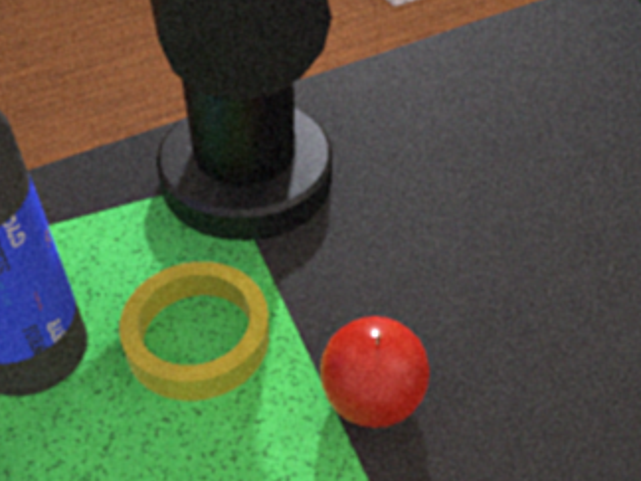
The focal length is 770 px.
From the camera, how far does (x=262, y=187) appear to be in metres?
0.60

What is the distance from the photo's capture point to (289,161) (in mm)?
609

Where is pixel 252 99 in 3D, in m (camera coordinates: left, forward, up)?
(0.047, 0.537, 0.099)

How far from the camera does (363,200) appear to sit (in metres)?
0.64

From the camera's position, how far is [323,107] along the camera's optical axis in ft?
2.35

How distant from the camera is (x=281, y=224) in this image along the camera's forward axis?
0.60 metres

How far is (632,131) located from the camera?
0.70 metres

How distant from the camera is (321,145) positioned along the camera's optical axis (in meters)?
0.63

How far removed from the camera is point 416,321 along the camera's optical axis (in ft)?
1.82

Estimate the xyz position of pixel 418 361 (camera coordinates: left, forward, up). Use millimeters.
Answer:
(-61, 468, -74)

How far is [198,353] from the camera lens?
536 mm
